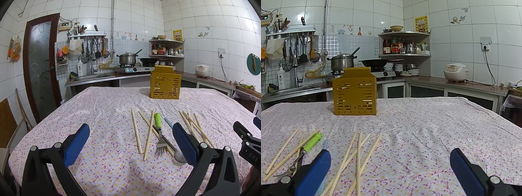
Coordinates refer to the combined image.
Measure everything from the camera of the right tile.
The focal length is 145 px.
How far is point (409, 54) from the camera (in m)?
1.85
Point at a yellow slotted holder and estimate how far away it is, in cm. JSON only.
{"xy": [355, 98], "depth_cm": 48.2}
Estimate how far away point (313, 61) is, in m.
1.43
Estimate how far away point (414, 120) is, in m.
0.45
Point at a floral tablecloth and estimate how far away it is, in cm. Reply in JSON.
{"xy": [413, 164], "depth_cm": 24.0}
